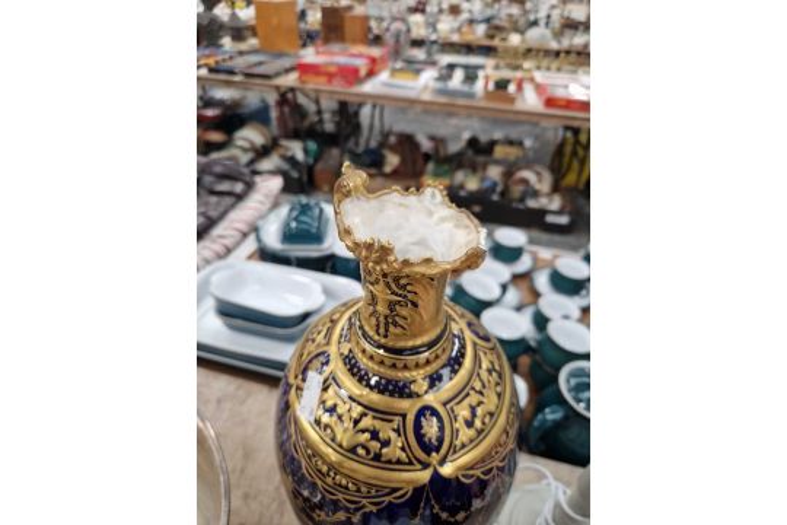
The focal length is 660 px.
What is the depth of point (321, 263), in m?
1.711
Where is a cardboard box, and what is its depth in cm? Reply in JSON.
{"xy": [333, 70], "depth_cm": 255.2}
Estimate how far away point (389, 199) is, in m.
0.893
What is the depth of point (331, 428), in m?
0.864
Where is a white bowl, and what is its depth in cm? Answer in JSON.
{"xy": [265, 295], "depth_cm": 150.6}
